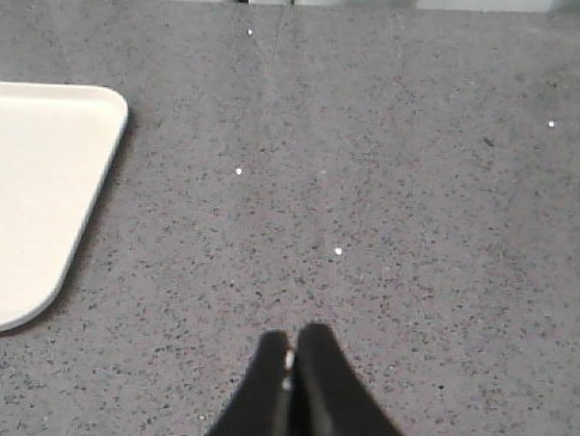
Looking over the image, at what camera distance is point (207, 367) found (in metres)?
0.37

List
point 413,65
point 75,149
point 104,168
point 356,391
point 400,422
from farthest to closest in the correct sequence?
point 413,65, point 75,149, point 104,168, point 400,422, point 356,391

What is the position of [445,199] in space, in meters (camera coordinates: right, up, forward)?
(0.103, 0.013, 0.455)

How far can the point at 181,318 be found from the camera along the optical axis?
390mm

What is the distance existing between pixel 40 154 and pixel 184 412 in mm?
231

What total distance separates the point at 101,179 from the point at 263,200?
10.7 cm

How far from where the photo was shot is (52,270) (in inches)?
16.24

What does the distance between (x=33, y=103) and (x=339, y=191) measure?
248 mm

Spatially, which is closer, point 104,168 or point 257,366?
point 257,366

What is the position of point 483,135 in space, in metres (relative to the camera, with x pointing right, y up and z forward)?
(0.140, 0.060, 0.500)

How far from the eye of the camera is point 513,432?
343mm

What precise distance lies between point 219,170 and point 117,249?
92 millimetres

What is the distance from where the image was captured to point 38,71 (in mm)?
561

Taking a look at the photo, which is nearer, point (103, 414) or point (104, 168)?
point (103, 414)

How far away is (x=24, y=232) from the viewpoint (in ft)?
1.42

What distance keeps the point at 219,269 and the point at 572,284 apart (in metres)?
0.21

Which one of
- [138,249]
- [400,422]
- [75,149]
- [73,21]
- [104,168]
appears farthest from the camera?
[73,21]

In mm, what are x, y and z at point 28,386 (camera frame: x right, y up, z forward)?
(-135, -86, 362)

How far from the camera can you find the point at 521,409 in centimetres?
35.1

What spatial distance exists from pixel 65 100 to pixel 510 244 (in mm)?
339

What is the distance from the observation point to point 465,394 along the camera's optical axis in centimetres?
35.7

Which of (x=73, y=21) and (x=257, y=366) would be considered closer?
(x=257, y=366)

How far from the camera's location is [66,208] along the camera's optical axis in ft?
1.47
